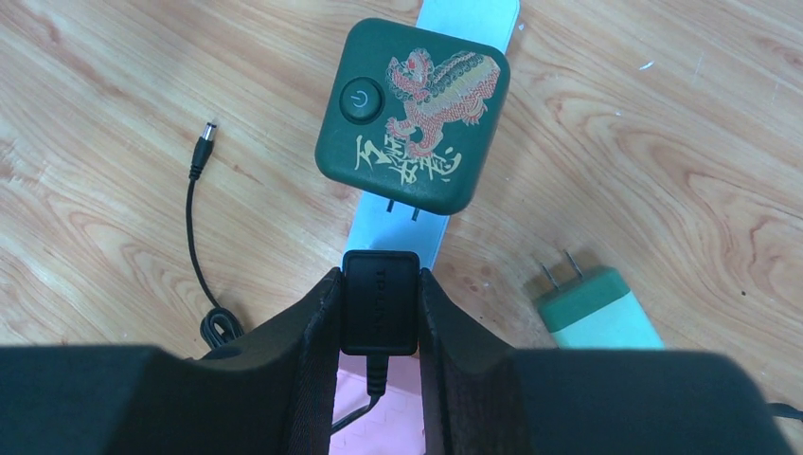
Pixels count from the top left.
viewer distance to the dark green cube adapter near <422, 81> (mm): 131
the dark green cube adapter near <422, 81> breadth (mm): 55
